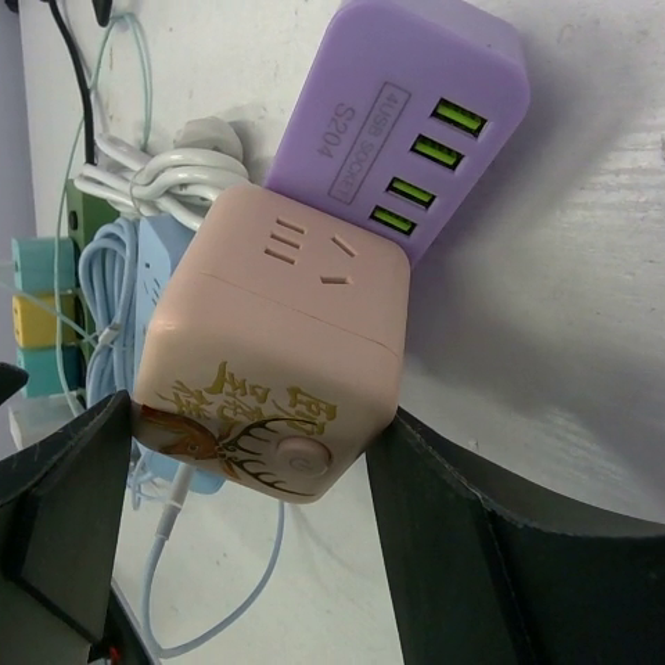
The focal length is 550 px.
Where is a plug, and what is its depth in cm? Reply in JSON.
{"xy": [268, 381], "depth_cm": 11.6}
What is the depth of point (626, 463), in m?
0.137
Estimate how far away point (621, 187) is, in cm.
12.9
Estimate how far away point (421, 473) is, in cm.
9.8
